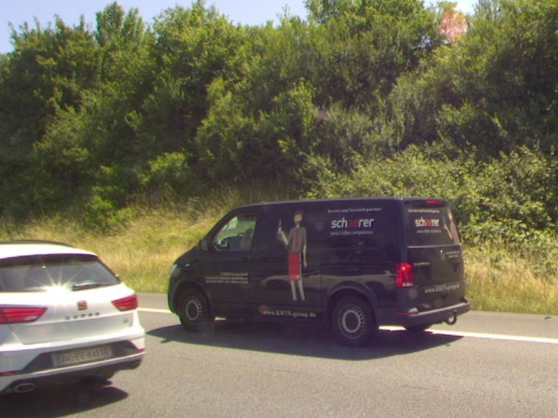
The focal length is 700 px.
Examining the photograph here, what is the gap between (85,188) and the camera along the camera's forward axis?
3386cm

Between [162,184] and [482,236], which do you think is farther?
[162,184]

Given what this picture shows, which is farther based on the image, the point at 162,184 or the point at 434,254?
the point at 162,184

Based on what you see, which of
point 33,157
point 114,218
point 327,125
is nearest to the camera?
point 327,125

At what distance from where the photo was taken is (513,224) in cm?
1757

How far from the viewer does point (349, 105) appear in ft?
93.2

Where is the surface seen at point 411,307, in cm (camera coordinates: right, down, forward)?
(166, 118, 858)

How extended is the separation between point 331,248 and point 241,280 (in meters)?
1.62

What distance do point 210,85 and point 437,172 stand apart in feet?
56.9

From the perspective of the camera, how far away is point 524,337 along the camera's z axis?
9.52m

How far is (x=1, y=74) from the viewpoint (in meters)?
40.8

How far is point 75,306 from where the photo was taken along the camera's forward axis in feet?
20.4

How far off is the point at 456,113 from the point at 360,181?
5.15m

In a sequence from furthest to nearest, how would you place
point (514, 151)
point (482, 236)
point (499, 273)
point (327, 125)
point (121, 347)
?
point (327, 125)
point (514, 151)
point (482, 236)
point (499, 273)
point (121, 347)

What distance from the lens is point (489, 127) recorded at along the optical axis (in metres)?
22.4

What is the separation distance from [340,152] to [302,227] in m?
16.4

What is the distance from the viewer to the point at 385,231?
29.2 ft

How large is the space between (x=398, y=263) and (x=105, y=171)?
26.7 metres

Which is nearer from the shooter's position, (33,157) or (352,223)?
(352,223)

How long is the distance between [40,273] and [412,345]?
473cm

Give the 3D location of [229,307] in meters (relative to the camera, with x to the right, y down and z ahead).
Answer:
(-0.70, 1.40, 10.54)

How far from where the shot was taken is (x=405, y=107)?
85.5 ft

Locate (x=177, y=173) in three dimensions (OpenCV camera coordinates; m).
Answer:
(-4.25, -1.47, 31.18)
